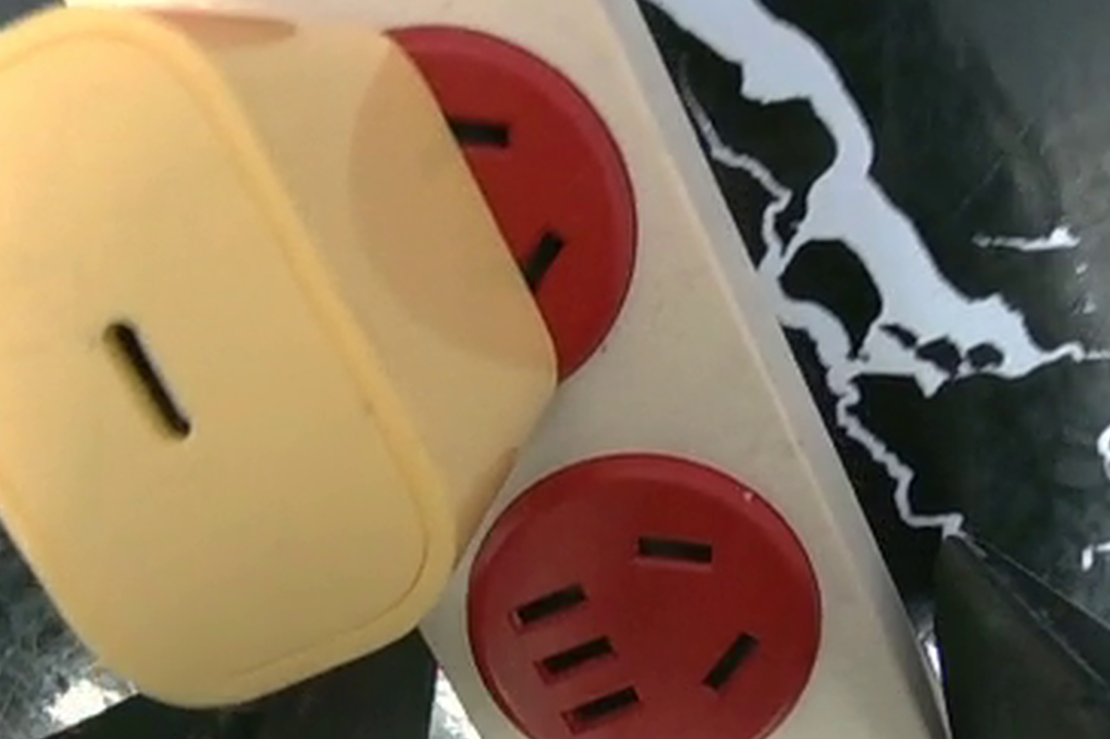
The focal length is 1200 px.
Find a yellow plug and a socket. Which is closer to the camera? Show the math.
Yellow plug: at (171, 354), depth ≈ 7.0 cm
Socket: at (734, 719), depth ≈ 12.1 cm
Depths: 7.0 < 12.1
Answer: yellow plug
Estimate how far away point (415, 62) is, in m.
0.101
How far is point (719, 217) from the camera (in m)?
0.118
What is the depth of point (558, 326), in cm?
10.8
